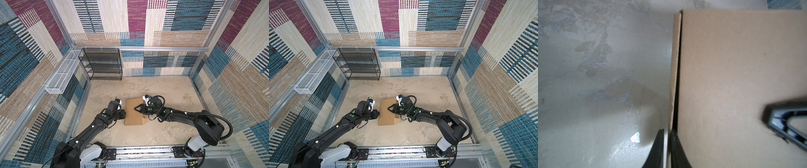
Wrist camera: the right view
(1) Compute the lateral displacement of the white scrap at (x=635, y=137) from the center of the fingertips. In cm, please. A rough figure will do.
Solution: Just about 6 cm left.
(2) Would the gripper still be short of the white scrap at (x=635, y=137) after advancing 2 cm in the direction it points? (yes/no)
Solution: yes
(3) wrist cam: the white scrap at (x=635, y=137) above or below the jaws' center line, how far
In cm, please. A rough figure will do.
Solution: Estimate: 7 cm down.
